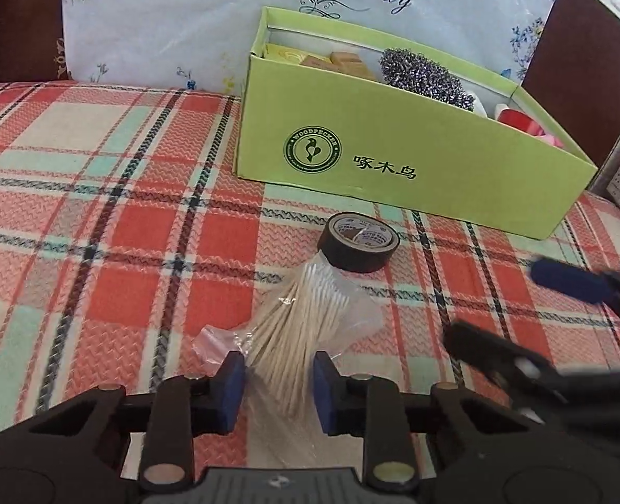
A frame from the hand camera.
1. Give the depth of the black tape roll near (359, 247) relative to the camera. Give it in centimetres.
approximately 21.4 cm
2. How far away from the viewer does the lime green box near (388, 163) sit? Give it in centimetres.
approximately 25.1 cm
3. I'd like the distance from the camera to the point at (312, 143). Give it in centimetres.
approximately 23.9 cm
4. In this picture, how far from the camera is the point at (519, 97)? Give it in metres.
approximately 0.351 m
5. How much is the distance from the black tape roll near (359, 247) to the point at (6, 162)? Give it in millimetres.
approximately 256 mm
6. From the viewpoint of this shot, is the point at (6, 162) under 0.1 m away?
no
